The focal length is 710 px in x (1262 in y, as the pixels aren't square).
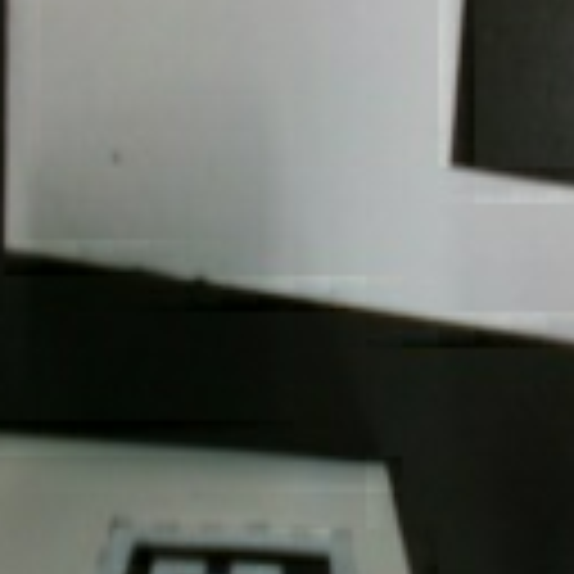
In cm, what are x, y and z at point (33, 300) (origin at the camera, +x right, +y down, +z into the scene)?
(-3.1, 0.1, 9.0)

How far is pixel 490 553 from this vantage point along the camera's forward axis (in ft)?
0.303

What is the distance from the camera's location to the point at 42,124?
8.8 centimetres

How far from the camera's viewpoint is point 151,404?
0.299ft

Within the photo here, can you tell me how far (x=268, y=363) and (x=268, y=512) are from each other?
0.043 ft

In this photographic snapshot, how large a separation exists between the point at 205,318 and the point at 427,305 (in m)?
0.028

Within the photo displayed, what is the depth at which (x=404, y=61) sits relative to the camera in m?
0.087

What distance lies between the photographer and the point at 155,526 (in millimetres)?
77

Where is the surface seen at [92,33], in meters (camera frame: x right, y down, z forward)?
(-0.023, -0.017, 0.087)

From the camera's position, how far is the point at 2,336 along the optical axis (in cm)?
9.1

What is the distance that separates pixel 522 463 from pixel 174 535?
45 mm

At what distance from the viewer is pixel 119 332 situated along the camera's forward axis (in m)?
0.090

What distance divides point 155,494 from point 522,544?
4.7cm

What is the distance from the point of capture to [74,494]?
0.267 ft

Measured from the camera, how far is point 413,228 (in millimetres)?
89

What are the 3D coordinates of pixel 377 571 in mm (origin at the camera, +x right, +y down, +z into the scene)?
(9, 17, 73)

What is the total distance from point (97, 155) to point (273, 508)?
32mm

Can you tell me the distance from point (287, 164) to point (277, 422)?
0.73 inches
